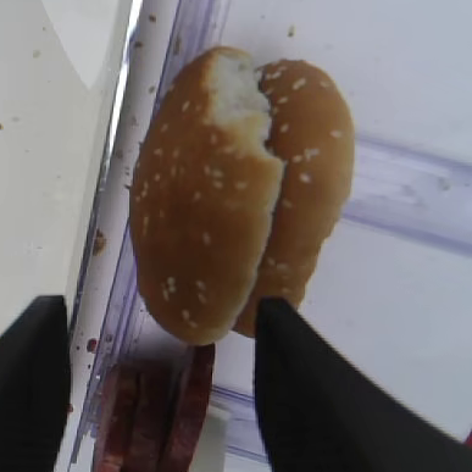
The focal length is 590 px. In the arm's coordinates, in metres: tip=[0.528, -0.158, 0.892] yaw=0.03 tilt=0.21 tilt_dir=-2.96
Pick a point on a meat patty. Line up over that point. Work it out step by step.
Meat patty: at (190, 405)
Going straight down, the gripper lands at: (183, 275)
Offset right in the image ≈ -0.003 m
Offset up in the image ≈ -0.086 m
Image right, in the arm's axes = (cos(yaw), sin(yaw)) = (cos(0.03), sin(0.03)) = (1.000, 0.030)
Image up, in the arm's axes = (-sin(yaw), cos(yaw)) = (-0.030, 1.000)
Move = offset right × image right + offset up × image up = -0.003 × (1.000, 0.030) + (-0.086) × (-0.030, 1.000) = (0.000, -0.086) m
Goal = tip + move = (0.528, -0.158) + (0.000, -0.086) = (0.528, -0.244) m
Length of the move = √(0.000² + (-0.086)²) = 0.086 m
Already lined up (within 0.02 m)? 0.086 ≥ 0.02, so no
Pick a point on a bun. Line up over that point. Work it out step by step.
Bun: at (206, 178)
Going straight down, the gripper lands at: (183, 275)
Offset right in the image ≈ 0.005 m
Offset up in the image ≈ 0.023 m
Image right, in the arm's axes = (cos(yaw), sin(yaw)) = (cos(0.03), sin(0.03)) = (1.000, 0.030)
Image up, in the arm's axes = (-sin(yaw), cos(yaw)) = (-0.030, 1.000)
Move = offset right × image right + offset up × image up = 0.005 × (1.000, 0.030) + 0.023 × (-0.030, 1.000) = (0.004, 0.023) m
Goal = tip + move = (0.528, -0.158) + (0.004, 0.023) = (0.532, -0.135) m
Length of the move = √(0.004² + 0.023²) = 0.023 m
Already lined up (within 0.02 m)? 0.023 ≥ 0.02, so no
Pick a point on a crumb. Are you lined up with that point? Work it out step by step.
Crumb: at (99, 246)
Going straight down, the gripper lands at: (183, 275)
Offset right in the image ≈ -0.050 m
Offset up in the image ≈ -0.051 m (as if seen from straight overhead; perspective puts the point's pixel above the landing spot)
Image right, in the arm's axes = (cos(yaw), sin(yaw)) = (cos(0.03), sin(0.03)) = (1.000, 0.030)
Image up, in the arm's axes = (-sin(yaw), cos(yaw)) = (-0.030, 1.000)
Move = offset right × image right + offset up × image up = -0.050 × (1.000, 0.030) + (-0.051) × (-0.030, 1.000) = (-0.048, -0.052) m
Goal = tip + move = (0.528, -0.158) + (-0.048, -0.052) = (0.480, -0.210) m
Length of the move = √((-0.048)² + (-0.052)²) = 0.071 m
Lined up (within 0.02 m)? 0.071 ≥ 0.02, so no
